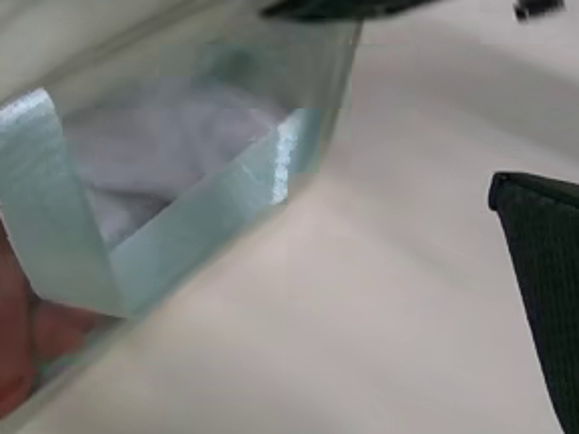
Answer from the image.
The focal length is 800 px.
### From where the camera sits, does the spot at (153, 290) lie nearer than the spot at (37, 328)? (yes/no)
no

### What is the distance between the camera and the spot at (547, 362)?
0.098 meters

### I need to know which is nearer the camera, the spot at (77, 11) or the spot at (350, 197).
the spot at (77, 11)

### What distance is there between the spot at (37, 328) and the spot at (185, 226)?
0.073 meters

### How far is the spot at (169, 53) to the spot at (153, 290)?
0.104 meters

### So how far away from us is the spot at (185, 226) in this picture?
0.301 meters

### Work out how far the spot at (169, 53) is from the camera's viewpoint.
0.230 meters

